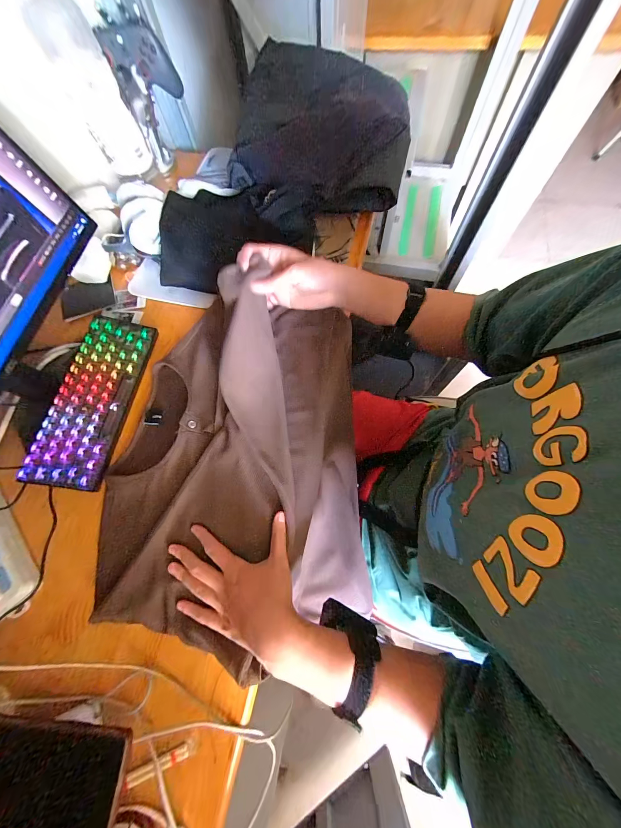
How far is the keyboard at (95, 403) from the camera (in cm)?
44.8
